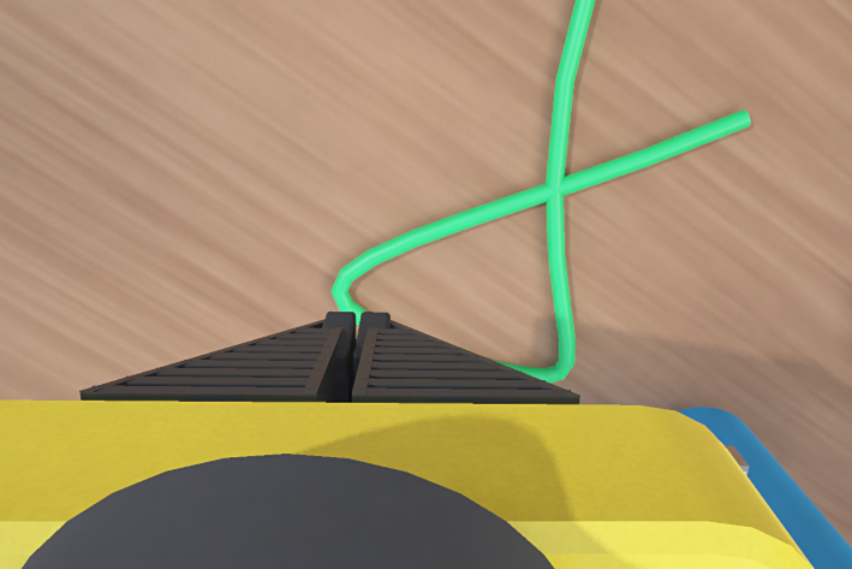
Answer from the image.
Break down the path from the hand to the point at (480, 152) into its three gripper-frame parts. Report lengths in cm.
right by 3.2 cm / up by 2.4 cm / forward by 8.9 cm
How far does the hand have to reach forward to get level with the point at (606, 330) (cm)?
roughly 8.8 cm
Which way is the point at (606, 330) from the fingertips, left or right, and how far (cm)?
right by 7.7 cm
